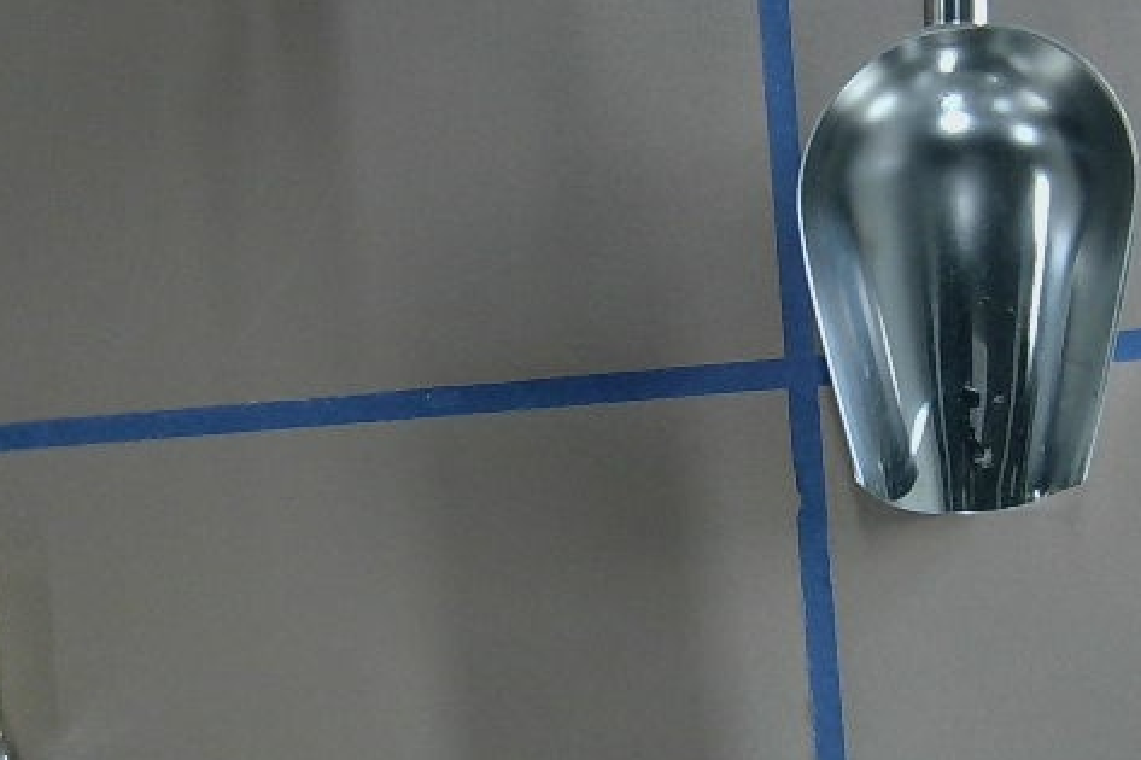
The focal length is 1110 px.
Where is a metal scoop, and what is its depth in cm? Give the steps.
Pixel: (963, 261)
Edges: (804, 158), (1134, 158)
Size in the image = 1134 − 804 = 330 px
True size ≈ 9.3 cm
Depth = focal length × true size ÷ size in the image = 1110 × 9.3 ÷ 330 = 31.3 cm
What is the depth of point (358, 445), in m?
0.38
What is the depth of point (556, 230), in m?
0.37
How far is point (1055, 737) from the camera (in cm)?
35.4
